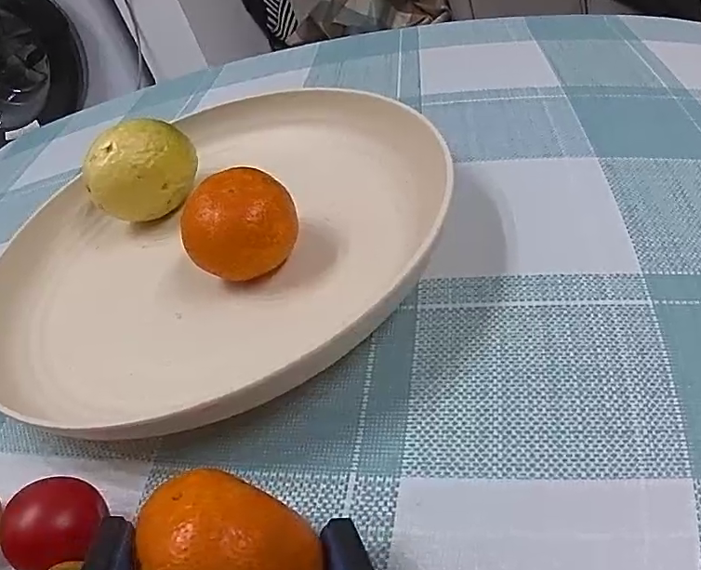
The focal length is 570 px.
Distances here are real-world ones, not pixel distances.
How far is the spot at pixel x=86, y=350 from the spot at pixel x=34, y=460? Reply in plain English. Answer: Around 4.8cm.
Estimate the true distance between the spot at pixel x=374, y=311 and the spot at pixel x=670, y=523. Reply in plain English. Answer: Approximately 9.1cm.
Distance of the spot at pixel x=86, y=350 from the lens? Reply in plain English. Answer: The depth is 19.7cm.
how far away is the spot at pixel x=682, y=258 from the spot at pixel x=569, y=190
Reply in plain English. Answer: Roughly 5.4cm.
Okay, the spot at pixel x=569, y=190 versus the spot at pixel x=17, y=428: which one's closer to the camera? Reply in plain English. Answer: The spot at pixel x=17, y=428 is the nearer one.
